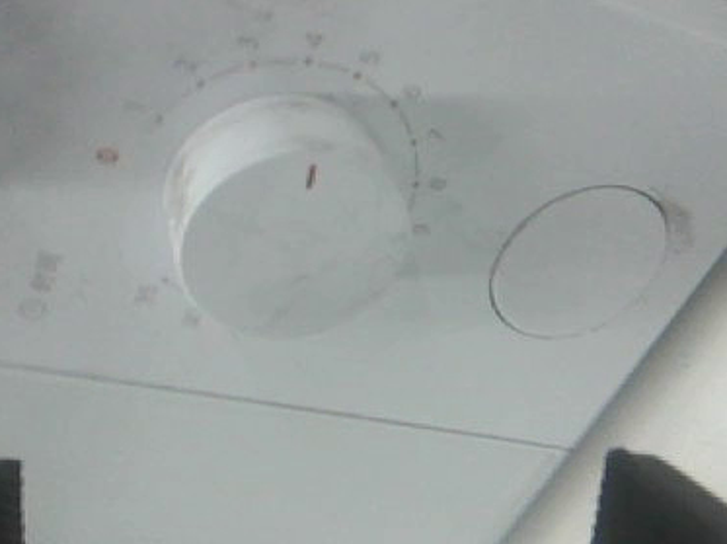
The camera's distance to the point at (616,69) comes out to 163 mm.
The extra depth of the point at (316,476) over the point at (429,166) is 45 mm.
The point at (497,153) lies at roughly 167 mm from the camera.
